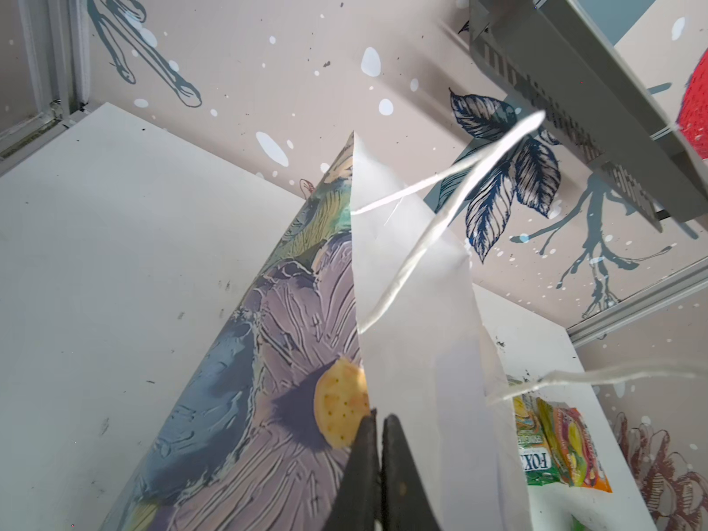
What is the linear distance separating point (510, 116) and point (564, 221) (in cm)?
27.2

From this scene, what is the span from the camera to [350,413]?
0.10m

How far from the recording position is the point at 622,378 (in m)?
0.71

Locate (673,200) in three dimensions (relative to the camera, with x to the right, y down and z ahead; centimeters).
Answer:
(41.6, -7.9, 35.2)

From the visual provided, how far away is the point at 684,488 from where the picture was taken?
56.5 centimetres

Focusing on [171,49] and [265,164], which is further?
[265,164]

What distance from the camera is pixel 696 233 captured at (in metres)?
0.58

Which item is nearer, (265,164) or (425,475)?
(425,475)

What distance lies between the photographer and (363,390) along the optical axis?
0.333ft

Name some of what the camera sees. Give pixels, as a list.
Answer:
- paper bag (277, 367)

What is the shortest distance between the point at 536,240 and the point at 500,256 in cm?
8.3

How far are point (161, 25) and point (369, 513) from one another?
538 mm

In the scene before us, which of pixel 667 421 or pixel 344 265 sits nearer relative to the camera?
pixel 344 265

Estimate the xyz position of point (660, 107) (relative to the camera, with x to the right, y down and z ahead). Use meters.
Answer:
(0.487, -0.234, 0.428)

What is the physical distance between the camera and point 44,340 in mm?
281

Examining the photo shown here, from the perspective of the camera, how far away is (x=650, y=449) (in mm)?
629

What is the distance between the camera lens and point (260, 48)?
411mm

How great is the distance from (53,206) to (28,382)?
177 millimetres
